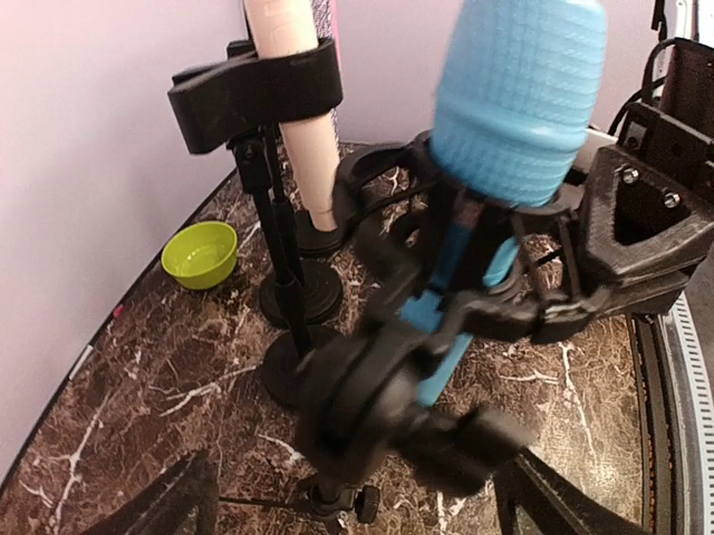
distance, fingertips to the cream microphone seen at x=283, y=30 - 7.7 inches
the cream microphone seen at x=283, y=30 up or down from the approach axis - up
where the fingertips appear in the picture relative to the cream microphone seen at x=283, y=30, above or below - below
